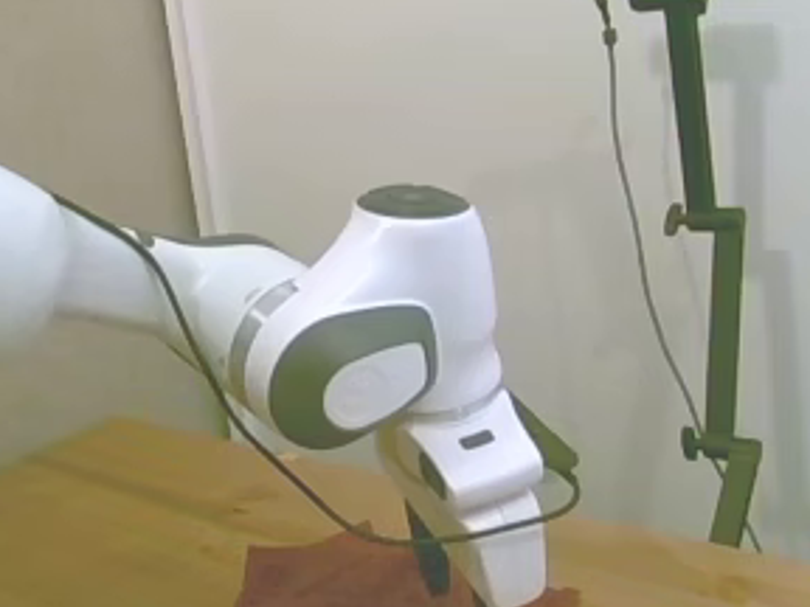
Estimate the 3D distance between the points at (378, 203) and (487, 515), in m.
0.20
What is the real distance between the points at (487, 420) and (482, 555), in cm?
8.3
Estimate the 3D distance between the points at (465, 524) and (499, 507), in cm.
2.3
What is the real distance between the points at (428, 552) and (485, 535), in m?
0.18
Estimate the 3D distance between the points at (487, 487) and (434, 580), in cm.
21.3
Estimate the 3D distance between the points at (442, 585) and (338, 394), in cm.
30.4
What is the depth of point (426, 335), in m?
0.63
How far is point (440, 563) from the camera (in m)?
0.83
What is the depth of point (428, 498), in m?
0.75
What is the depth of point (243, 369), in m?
0.63
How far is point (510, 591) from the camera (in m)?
0.67
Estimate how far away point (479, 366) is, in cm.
67.9
